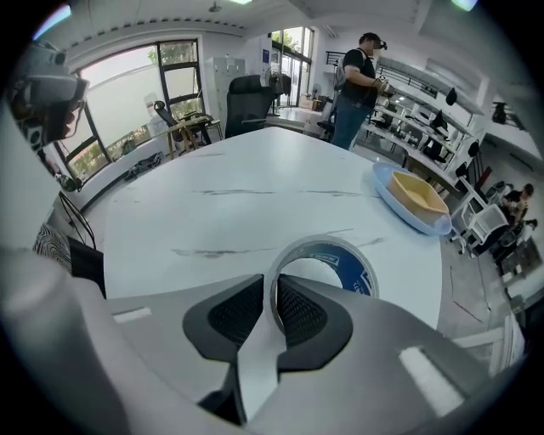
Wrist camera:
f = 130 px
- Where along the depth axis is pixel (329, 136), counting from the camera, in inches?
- roughly 88.9 in
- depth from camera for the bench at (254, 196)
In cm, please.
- roughly 22.7 cm
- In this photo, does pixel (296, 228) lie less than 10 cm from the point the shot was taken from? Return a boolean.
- false
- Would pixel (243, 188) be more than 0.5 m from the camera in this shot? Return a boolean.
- false
